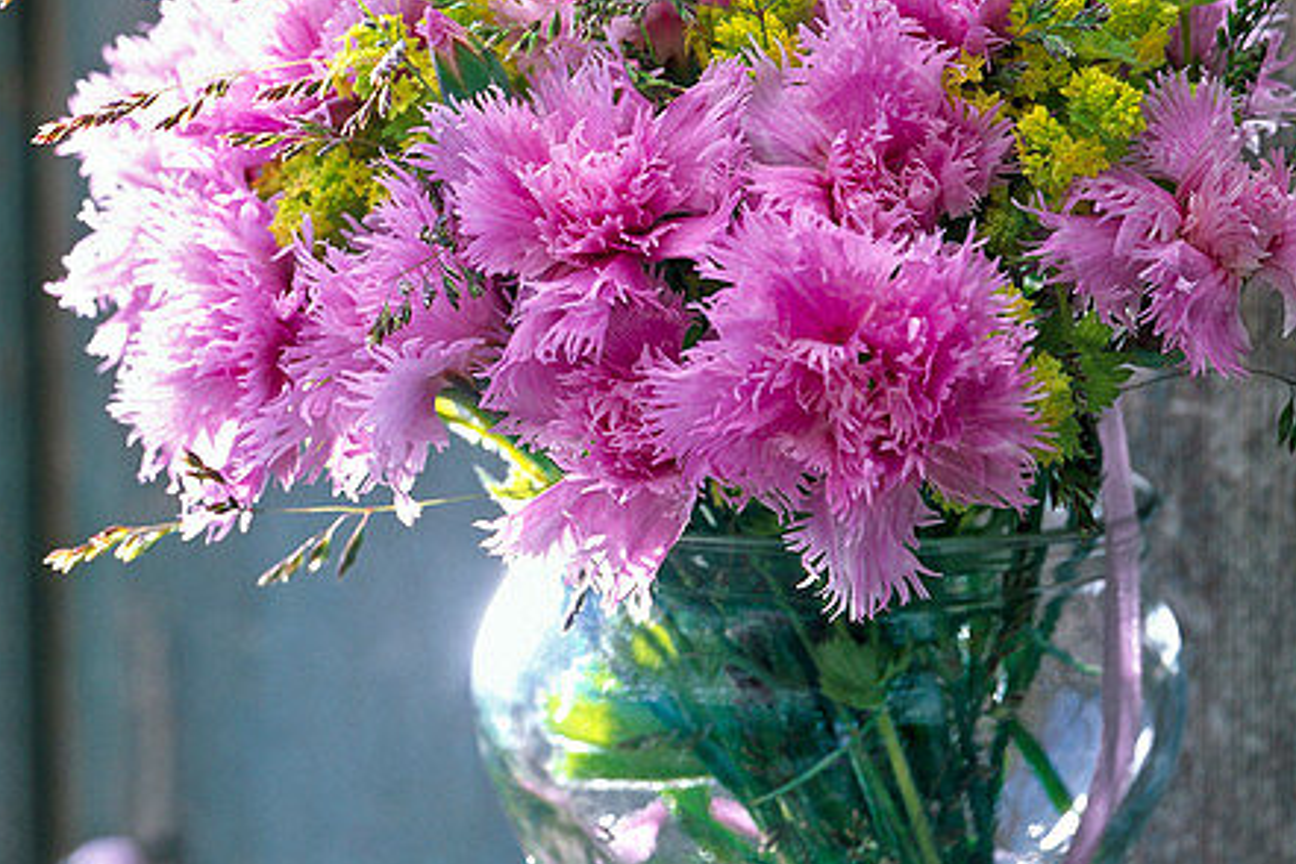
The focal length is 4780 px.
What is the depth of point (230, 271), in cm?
52.5
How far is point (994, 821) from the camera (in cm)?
54.8
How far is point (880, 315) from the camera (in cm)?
49.2
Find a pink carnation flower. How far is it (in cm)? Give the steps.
Location: (856, 395)
Opposite edges: (721, 271), (1015, 506)
Size in pixels = √((1015 - 721)² + (506 - 271)²) = 376 px
True size ≈ 3.9 cm
Distance from the camera = focal length · true size / size in pixels = 4780 · 3.9 / 376 = 49.6 cm
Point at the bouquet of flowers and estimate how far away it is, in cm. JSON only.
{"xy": [683, 86], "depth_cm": 52.5}
